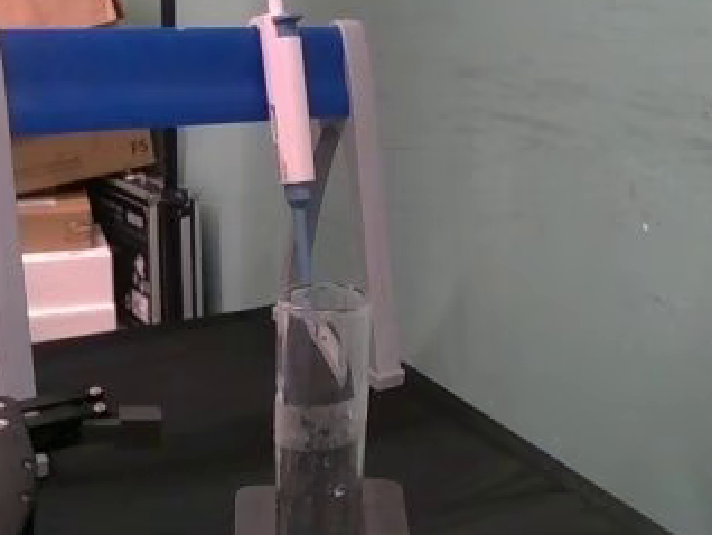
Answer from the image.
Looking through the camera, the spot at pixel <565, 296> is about 97.6 centimeters away.
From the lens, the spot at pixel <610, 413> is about 95.0 centimeters away.
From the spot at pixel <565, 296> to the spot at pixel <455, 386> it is 24.1 centimeters.
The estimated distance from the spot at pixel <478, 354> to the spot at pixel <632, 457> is 23.7 centimeters.
